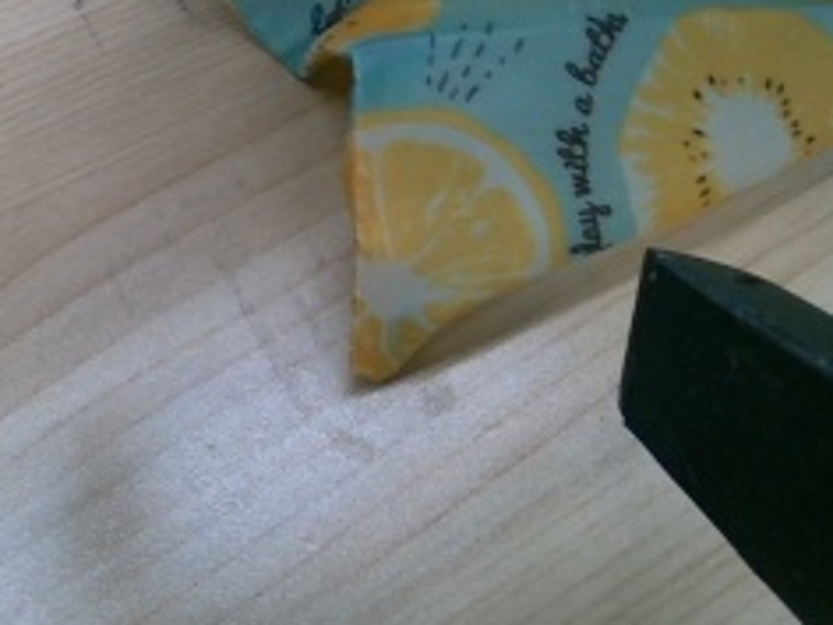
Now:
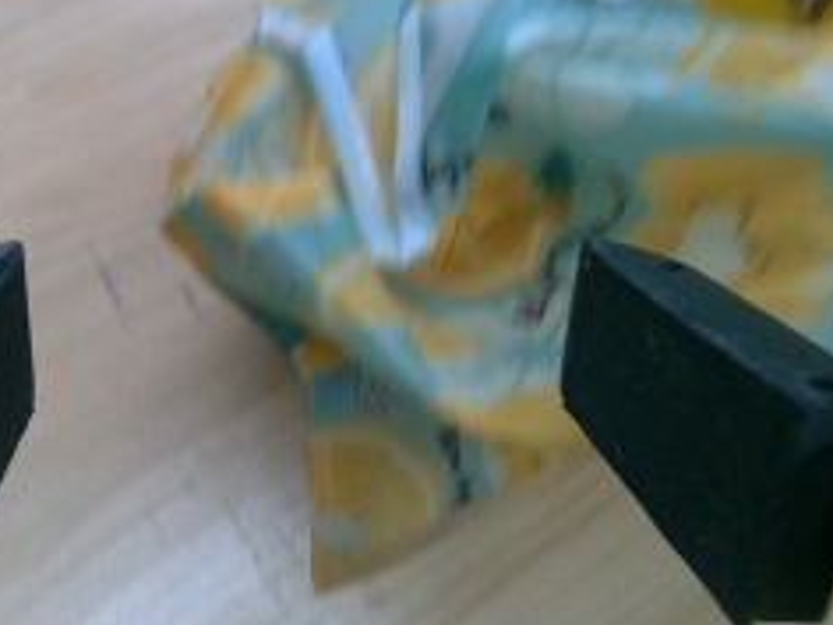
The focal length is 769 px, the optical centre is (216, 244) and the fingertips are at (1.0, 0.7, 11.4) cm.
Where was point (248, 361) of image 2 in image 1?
[265, 74]
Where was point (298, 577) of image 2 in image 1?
[327, 364]
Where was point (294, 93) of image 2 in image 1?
out of view
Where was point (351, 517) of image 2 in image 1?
[414, 268]
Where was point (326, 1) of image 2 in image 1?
out of view
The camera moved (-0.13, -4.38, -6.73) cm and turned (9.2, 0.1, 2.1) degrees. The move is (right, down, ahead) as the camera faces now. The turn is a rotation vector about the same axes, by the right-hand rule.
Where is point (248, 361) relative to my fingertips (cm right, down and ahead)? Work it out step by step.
Same point in image 1: (265, 74)
Lens distortion: small
Without the rotation = (265, 74) rotated by (-9.2, -0.1, -2.1) degrees = (259, 199)
Shift in y = 199 − 361 = -162 px
Pixels from centre = 199 − 244 = -45 px
Depth = (focal length × move down − pixels from centre × move ahead) ÷ shift = (769 × (-4.38) − (-45) × (-6.73)) ÷ (-162) = (-3368.22 − 302.85) ÷ (-162) = -3671.07 ÷ (-162) = 22.7 cm
Right of the camera = (x − centre x) × depth ÷ focal length = (248 − 216) × 22.7 ÷ 769 = 0.9 cm
Down from the camera = (y − centre y) × depth ÷ focal length = (361 − 244) × 22.7 ÷ 769 = 3.5 cm
From the fingertips = (right, down, depth) − fingertips = (0.9, 3.5, 22.7) − (1.0, 0.7, 11.4) = (-0.1, 2.8, 11.3) cm
Between the fingers? no
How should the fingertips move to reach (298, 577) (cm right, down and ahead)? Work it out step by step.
Same point in image 1: (327, 364)
Lens distortion: small
Without the rotation = (327, 364) rotated by (-9.2, -0.1, -2.1) degrees = (337, 490)
Shift in y = 490 − 577 = -87 px
Pixels from centre = 490 − 244 = 246 px
Depth = (focal length × move down − pixels from centre × move ahead) ÷ shift = (769 × (-4.38) − 246 × (-6.73)) ÷ (-87) = (-3368.22 − (-1655.58)) ÷ (-87) = -1712.64 ÷ (-87) = 19.7 cm
Right of the camera = (x − centre x) × depth ÷ focal length = (298 − 216) × 19.7 ÷ 769 = 2.1 cm
Down from the camera = (y − centre y) × depth ÷ focal length = (577 − 244) × 19.7 ÷ 769 = 8.5 cm
From the fingertips = (right, down, depth) − fingertips = (2.1, 8.5, 19.7) − (1.0, 0.7, 11.4) = (1.1, 7.8, 8.3) cm
Between the fingers? no
